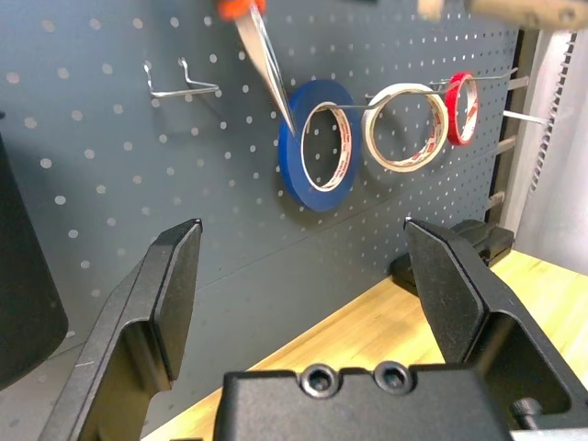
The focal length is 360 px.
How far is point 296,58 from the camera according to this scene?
300mm

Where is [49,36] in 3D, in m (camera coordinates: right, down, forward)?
(-0.131, -0.099, 0.192)

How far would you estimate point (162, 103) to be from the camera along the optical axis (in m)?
0.240

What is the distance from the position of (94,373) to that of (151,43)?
219 mm

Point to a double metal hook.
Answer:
[173, 93]

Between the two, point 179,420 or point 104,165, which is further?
point 179,420

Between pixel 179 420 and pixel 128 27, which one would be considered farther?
pixel 179 420

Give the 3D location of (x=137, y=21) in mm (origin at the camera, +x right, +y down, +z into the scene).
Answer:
(-95, -122, 218)

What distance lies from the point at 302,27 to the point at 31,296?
270 millimetres

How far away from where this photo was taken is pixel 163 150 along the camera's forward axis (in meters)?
0.250

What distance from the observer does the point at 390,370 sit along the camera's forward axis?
2.48 inches

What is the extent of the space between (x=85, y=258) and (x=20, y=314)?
0.111 metres

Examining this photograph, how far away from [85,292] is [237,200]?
0.129 meters

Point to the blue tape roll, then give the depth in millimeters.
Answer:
[294, 165], 314 millimeters

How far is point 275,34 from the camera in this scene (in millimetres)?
283

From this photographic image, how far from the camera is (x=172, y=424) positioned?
0.329 m

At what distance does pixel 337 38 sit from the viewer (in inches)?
12.70

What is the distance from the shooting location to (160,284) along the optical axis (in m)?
0.088

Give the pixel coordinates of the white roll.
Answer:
(371, 129)

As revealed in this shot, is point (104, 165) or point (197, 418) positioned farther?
point (197, 418)
